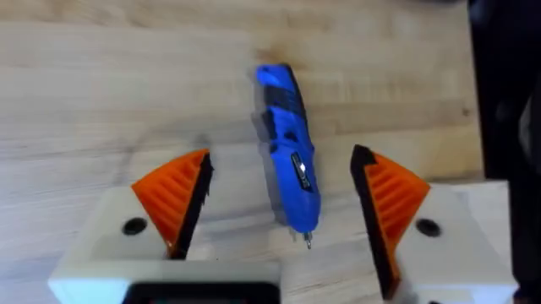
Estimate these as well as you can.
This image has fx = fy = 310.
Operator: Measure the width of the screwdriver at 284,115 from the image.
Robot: Around 4.9 cm across.
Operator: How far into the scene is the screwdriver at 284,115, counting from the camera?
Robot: Looks like 35.3 cm.
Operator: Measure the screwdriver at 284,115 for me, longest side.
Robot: Approximately 21.9 cm.
